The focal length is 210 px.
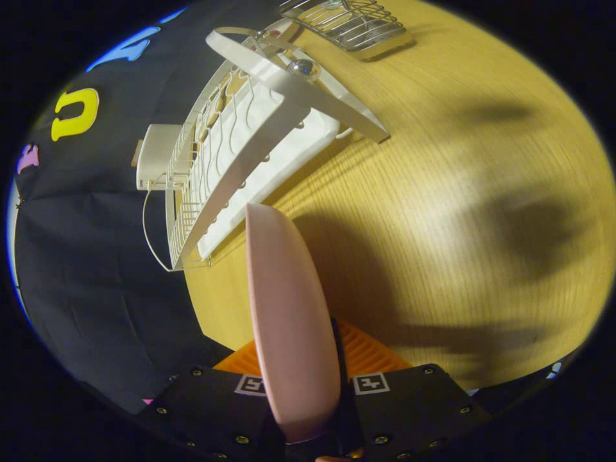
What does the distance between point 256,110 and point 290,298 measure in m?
0.288

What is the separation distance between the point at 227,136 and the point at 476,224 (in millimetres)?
362

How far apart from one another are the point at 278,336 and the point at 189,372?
5.0 centimetres

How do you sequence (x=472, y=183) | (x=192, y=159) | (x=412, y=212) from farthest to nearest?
(x=192, y=159), (x=412, y=212), (x=472, y=183)

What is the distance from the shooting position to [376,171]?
13.1cm

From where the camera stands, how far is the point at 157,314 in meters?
0.706

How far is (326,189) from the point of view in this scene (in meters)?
0.166

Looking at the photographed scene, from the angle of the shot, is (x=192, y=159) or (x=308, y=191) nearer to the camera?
(x=308, y=191)

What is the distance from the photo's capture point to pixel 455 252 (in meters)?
0.093

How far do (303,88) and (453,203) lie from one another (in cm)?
9.9

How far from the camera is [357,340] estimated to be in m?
0.100

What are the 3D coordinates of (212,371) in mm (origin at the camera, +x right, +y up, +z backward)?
(-42, -69, -64)

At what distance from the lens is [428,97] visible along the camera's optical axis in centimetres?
9.5

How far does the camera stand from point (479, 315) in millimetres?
76

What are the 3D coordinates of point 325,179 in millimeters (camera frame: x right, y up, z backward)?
(14, 49, -167)

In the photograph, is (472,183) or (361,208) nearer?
(472,183)

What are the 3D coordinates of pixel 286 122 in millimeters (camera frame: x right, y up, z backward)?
(-11, 59, -87)

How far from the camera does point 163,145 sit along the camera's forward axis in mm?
427

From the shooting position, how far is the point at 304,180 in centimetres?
18.6

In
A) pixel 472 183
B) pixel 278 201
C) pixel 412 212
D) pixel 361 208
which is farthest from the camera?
pixel 278 201

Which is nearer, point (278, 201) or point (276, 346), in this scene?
point (276, 346)

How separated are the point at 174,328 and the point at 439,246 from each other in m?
1.069

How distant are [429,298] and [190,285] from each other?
2.403 feet
